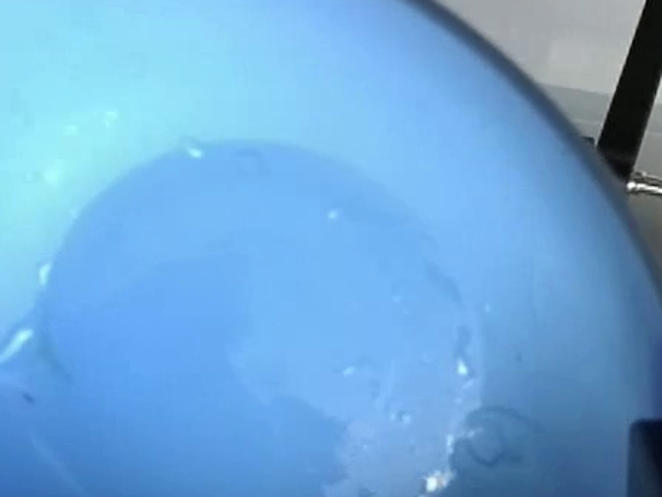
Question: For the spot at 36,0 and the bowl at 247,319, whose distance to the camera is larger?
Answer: The bowl at 247,319

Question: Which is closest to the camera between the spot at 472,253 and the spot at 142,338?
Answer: The spot at 472,253

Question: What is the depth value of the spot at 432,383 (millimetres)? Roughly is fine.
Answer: ~204 millimeters

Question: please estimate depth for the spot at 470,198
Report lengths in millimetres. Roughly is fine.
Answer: ~183 millimeters

